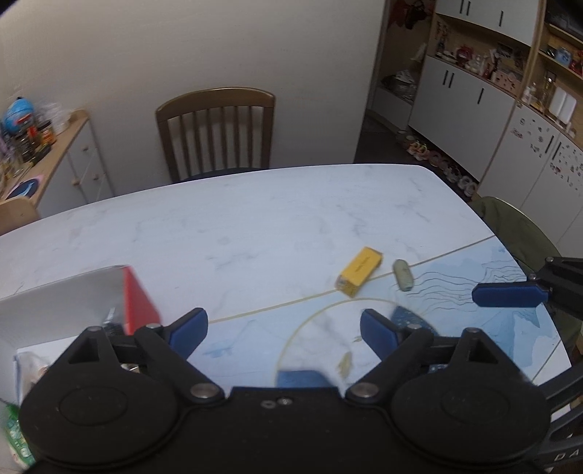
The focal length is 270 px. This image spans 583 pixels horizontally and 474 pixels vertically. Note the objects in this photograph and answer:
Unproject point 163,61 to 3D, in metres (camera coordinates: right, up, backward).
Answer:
(-0.452, 0.691, -0.754)

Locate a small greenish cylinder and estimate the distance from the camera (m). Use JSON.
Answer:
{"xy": [403, 275], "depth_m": 0.371}

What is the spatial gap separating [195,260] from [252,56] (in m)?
0.91

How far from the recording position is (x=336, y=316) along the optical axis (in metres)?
0.34

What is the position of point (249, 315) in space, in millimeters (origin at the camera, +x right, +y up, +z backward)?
(-45, -84, -333)

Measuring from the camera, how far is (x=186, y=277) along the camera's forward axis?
36.2 centimetres

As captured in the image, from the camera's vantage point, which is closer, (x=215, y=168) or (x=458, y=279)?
(x=458, y=279)

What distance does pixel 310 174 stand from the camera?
0.55 metres

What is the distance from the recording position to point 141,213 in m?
0.44

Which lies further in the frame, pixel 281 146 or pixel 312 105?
pixel 281 146

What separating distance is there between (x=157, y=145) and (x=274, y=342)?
3.373ft

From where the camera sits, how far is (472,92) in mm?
1488

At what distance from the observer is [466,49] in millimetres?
1527

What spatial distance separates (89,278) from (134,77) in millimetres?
921

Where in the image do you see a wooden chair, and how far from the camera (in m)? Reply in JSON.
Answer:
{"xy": [215, 135], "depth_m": 1.003}

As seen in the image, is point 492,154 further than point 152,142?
Yes

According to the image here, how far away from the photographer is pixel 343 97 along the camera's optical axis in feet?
3.71

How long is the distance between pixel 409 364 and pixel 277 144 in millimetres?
1262

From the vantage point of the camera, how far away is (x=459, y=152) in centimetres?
183.7

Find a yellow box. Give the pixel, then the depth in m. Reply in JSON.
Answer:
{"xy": [359, 269], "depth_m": 0.354}

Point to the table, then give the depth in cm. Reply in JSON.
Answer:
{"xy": [255, 219], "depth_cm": 44.7}
